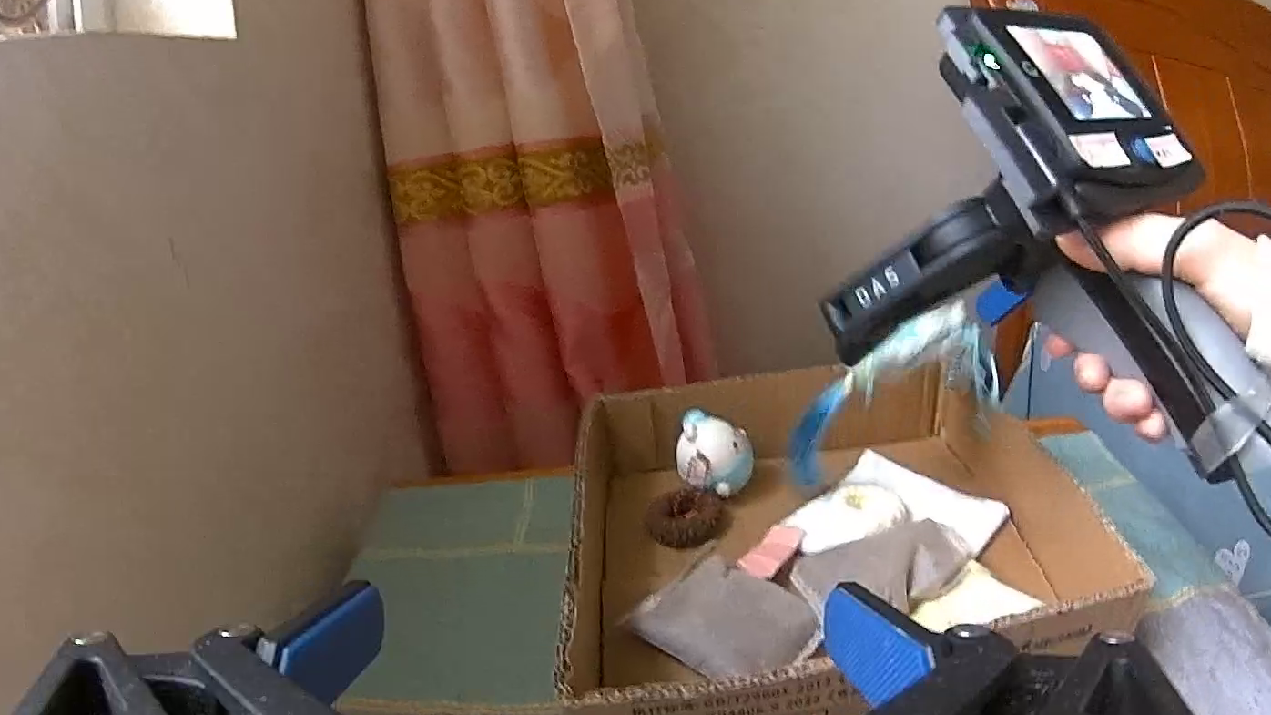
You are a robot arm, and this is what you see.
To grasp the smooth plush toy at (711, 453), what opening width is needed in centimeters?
5.1 centimetres.

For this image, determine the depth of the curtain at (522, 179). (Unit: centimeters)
64.9 centimetres.

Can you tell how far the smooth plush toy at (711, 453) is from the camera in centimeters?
39.8 centimetres.

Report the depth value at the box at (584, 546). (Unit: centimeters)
32.1 centimetres.

